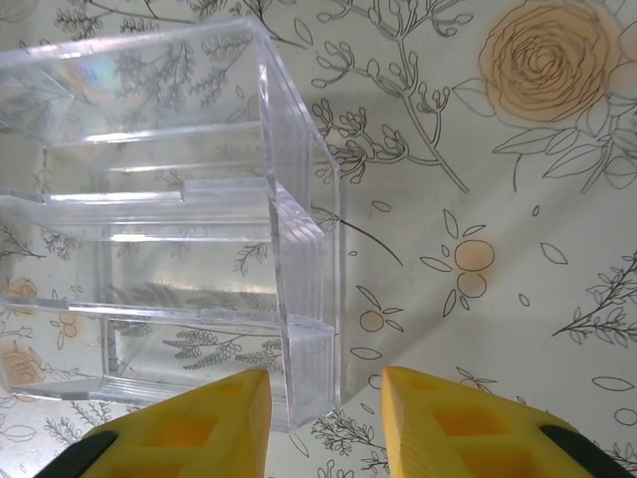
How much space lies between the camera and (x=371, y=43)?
13.4 cm

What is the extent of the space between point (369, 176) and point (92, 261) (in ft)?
0.417

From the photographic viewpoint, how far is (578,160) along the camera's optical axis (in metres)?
0.121

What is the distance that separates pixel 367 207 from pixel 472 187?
0.117ft

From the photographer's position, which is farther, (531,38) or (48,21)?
(48,21)

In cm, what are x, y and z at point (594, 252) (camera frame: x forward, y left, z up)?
(12.2, -8.7, -0.4)

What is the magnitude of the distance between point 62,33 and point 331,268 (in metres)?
0.153

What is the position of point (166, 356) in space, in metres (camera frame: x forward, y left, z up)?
(0.165, 0.066, -0.050)

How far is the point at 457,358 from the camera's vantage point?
135 mm

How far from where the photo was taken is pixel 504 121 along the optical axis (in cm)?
12.6

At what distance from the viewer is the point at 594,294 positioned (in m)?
0.123

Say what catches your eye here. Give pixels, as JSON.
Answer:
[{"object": "clear plastic box", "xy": [170, 229]}]

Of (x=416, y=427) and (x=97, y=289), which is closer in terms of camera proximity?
(x=416, y=427)

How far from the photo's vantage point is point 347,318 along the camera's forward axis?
0.144m

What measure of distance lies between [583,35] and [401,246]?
0.282 feet

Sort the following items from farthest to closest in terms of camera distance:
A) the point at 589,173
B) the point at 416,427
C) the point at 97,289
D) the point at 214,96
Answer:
the point at 97,289 > the point at 214,96 > the point at 589,173 > the point at 416,427

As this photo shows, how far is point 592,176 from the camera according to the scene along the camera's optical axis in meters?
0.121

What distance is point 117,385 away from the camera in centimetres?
17.1
